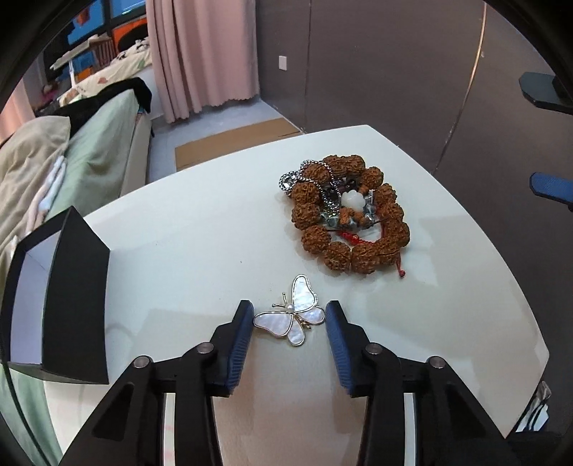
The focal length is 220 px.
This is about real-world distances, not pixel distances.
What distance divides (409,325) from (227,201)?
0.540 feet

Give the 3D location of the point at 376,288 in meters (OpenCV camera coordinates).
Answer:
(0.058, 0.025, 0.134)

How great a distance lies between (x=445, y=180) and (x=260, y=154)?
0.532m

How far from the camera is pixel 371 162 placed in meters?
0.203

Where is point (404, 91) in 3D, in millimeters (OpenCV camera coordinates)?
(333, -449, 444)

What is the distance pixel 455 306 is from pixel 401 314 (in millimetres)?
49

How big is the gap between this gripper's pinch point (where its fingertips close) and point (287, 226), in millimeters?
60

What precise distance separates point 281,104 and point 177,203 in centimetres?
131.2

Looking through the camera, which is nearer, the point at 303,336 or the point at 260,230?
the point at 303,336

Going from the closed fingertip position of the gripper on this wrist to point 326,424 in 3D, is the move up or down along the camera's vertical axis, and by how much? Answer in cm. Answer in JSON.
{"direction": "down", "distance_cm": 6.0}

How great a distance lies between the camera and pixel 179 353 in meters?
0.110

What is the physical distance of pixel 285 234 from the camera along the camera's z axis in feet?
0.516

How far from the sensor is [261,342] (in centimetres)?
11.7

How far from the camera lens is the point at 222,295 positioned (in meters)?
0.132

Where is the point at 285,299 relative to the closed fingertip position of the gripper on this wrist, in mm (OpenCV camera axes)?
(-1, -4, 1)

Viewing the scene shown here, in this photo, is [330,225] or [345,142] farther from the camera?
[345,142]

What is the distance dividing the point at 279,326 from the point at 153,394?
3.08 inches

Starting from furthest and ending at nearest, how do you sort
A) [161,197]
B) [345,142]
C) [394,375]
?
1. [345,142]
2. [161,197]
3. [394,375]

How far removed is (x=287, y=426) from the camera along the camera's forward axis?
90mm

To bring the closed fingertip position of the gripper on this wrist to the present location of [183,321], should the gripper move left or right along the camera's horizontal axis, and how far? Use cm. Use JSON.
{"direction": "left", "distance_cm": 6.6}

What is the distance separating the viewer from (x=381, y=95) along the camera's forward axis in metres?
0.527

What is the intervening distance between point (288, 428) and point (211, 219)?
0.506ft

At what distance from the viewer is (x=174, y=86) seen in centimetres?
96.1

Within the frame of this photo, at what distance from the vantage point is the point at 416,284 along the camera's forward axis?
134 mm

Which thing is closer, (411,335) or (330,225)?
(411,335)

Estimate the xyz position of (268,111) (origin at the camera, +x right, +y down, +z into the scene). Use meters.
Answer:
(-0.130, -0.925, 1.270)

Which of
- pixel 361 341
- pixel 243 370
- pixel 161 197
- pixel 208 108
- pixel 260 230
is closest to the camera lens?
pixel 361 341
